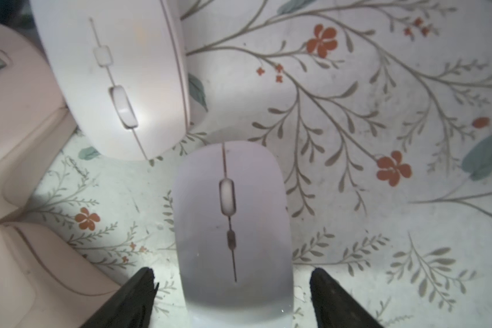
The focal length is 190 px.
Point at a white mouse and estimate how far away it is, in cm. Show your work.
Location: (114, 46)
Edge pixels: (57, 81), (187, 74)
Size in the image = sqrt((187 - 57)**2 + (81 - 74)**2) = 130 px
Physical size ~ 5.8 cm
Distance from the camera = focal length * physical size / size in the image = 190 * 5.8 / 130 = 8.5 cm
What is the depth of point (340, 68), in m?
0.104
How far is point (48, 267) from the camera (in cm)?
10.0
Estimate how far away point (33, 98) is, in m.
0.089
